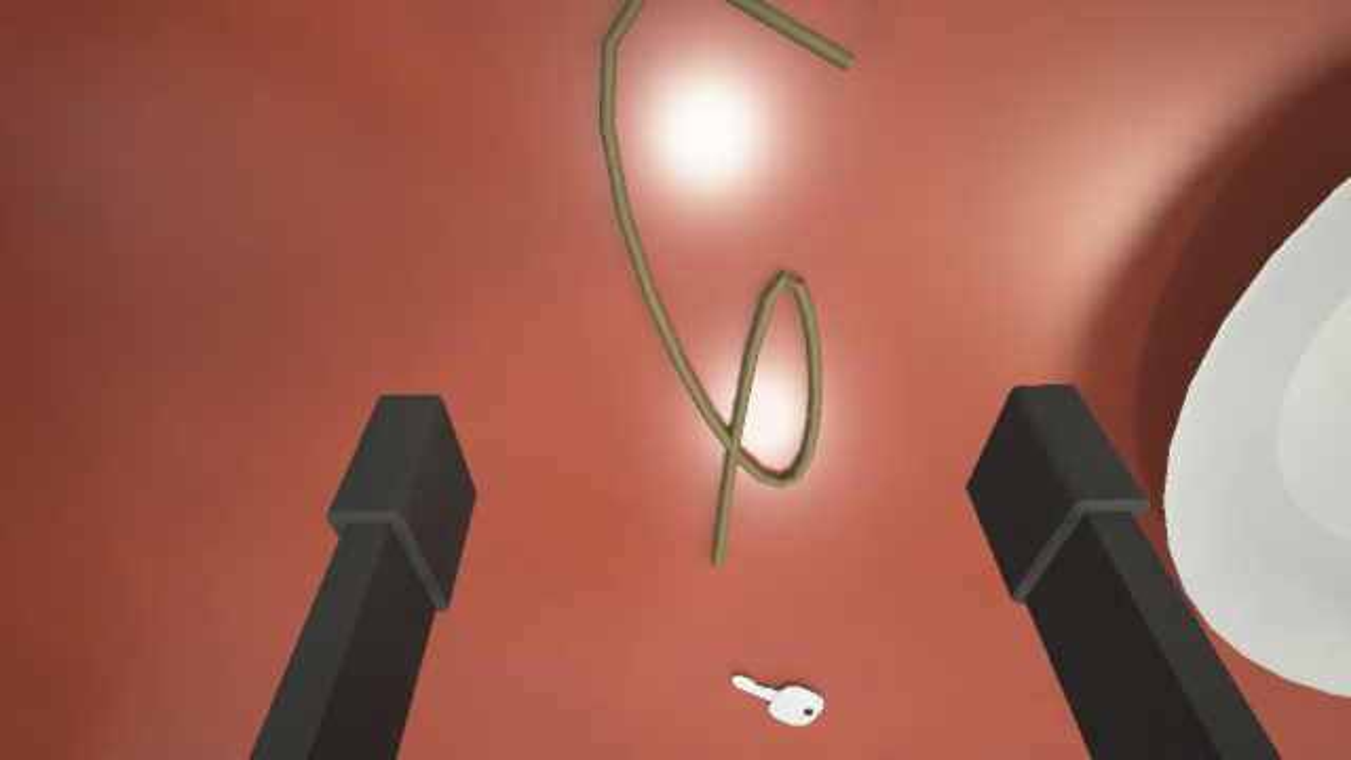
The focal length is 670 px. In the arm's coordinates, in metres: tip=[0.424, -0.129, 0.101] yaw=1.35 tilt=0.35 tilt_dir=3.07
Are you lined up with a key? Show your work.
Key: at (786, 699)
Where the gripper would land: (717, 268)
Offset right in the picture ≈ 0.029 m
Offset up in the picture ≈ -0.166 m
Picture right, in the arm's axes = (cos(yaw), sin(yaw)) = (cos(1.35), sin(1.35)) = (0.219, 0.976)
Picture up, in the arm's axes = (-sin(yaw), cos(yaw)) = (-0.976, 0.219)
Move = offset right × picture right + offset up × picture up = 0.029 × (0.219, 0.976) + (-0.166) × (-0.976, 0.219) = (0.168, -0.008) m
Goal = tip + move = (0.424, -0.129) + (0.168, -0.008) = (0.592, -0.137) m
Distance to move = √(0.168² + (-0.008)²) = 0.168 m
Lined up (within 0.02 m)? 0.168 ≥ 0.02, so no
